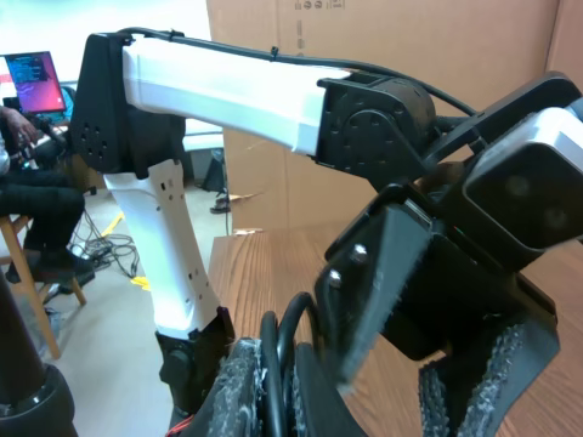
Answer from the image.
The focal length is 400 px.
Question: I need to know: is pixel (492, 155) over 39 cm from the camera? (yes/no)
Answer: no

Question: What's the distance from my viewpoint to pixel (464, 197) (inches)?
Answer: 6.7 in

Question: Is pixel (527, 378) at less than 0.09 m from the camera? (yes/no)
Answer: no

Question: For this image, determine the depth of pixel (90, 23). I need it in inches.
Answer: 147.7 in

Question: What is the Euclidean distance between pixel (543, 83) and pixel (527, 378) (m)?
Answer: 0.153 m

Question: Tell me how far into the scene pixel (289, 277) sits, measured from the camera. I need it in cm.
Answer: 84.4 cm

